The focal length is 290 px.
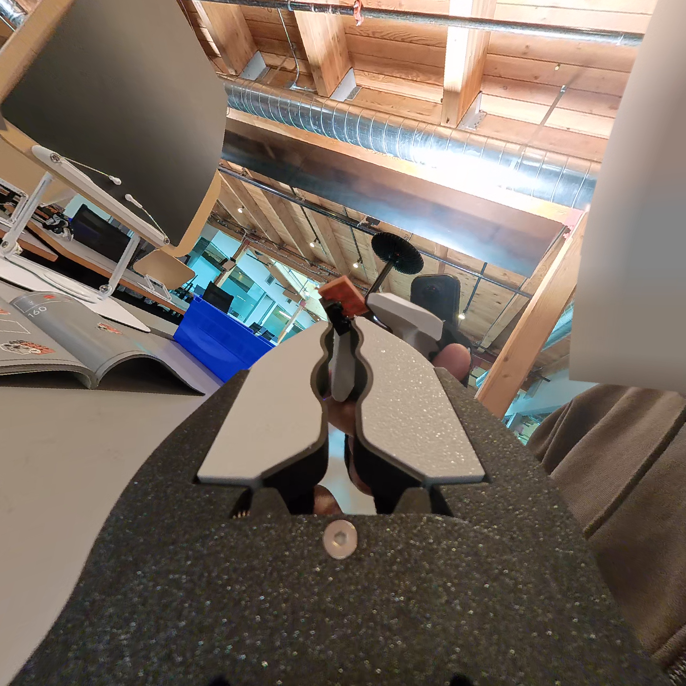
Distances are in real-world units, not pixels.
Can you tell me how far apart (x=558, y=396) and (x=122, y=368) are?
5.320 m

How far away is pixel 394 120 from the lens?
2102 millimetres

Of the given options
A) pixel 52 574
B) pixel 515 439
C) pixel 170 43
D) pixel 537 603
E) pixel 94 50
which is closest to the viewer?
pixel 537 603

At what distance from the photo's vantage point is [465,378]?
0.171 metres

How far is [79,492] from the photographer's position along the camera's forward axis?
0.487ft

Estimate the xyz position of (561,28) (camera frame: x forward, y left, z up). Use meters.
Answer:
(1.364, -1.036, 1.489)

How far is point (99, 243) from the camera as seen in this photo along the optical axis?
204.8cm

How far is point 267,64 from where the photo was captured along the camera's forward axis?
3.212m

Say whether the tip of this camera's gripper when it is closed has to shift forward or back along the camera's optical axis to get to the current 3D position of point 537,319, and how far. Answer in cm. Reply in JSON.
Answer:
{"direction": "forward", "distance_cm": 171.1}

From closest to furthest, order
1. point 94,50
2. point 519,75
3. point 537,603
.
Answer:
1. point 537,603
2. point 94,50
3. point 519,75

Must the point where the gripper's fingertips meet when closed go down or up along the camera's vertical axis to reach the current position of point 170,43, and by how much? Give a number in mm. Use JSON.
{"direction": "up", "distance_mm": 548}

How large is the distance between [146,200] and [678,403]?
755mm

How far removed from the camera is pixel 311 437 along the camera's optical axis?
0.072 m

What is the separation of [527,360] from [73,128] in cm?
212.2

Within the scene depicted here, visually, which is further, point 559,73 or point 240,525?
point 559,73

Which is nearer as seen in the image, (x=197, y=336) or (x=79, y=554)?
(x=79, y=554)

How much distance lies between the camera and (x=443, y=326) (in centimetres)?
17.2

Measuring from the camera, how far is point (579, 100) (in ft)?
6.503

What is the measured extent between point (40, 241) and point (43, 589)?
2047 millimetres

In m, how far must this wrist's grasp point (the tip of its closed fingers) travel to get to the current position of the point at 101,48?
0.626

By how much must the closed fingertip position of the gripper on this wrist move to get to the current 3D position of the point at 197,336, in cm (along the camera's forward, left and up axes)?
(43.9, 29.4, 0.5)

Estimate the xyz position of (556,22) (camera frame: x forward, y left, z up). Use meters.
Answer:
(1.724, -1.281, 1.919)

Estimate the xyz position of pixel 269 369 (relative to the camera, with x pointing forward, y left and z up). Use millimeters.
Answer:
(95, 24, -9)

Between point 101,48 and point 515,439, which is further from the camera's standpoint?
point 101,48

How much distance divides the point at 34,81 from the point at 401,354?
1.990 feet

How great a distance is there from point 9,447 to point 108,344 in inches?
5.16

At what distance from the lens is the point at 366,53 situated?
2.504 metres
